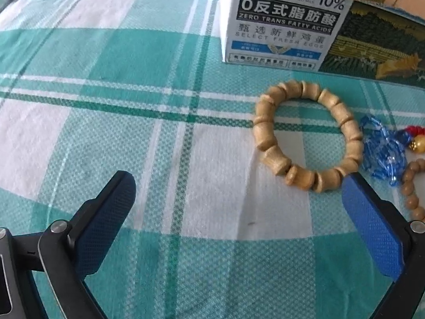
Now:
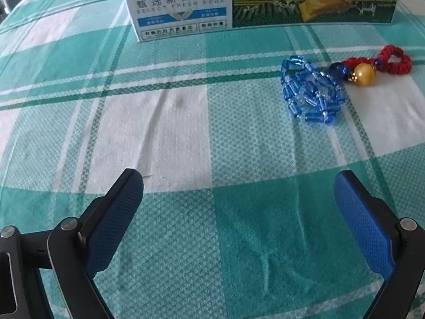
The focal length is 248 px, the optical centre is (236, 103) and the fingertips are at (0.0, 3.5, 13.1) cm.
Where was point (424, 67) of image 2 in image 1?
out of view
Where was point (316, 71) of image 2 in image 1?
[389, 136]
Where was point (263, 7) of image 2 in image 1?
[350, 61]
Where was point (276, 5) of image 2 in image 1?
[361, 61]
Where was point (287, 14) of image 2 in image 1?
[366, 70]
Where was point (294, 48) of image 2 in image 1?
[368, 106]
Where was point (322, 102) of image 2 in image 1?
[393, 167]
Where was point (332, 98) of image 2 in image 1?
[397, 163]
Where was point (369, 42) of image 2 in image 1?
[421, 109]
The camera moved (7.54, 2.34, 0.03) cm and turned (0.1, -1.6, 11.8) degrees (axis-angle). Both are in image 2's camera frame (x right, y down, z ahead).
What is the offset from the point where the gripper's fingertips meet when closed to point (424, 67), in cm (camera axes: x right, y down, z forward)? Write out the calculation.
Same point in image 1: out of view, so can't triangulate
Depth by eye ~ 18.9 cm
Right of the camera ~ 18.4 cm
Down from the camera ~ -3.5 cm
From the fingertips = (right, down, depth) - fingertips = (18.4, -3.5, 18.9) - (0.0, 3.5, 13.1) = (18.4, -7.0, 5.8) cm
Between the fingers? no
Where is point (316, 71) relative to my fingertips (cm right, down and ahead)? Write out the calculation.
Same point in image 1: (389, 136)
Lens distortion: too large to triangulate
Depth by eye ~ 17.1 cm
Right of the camera ~ 5.7 cm
Down from the camera ~ -2.3 cm
From the fingertips = (right, down, depth) - fingertips = (5.7, -2.3, 17.1) - (0.0, 3.5, 13.1) = (5.7, -5.8, 4.0) cm
Between the fingers? no
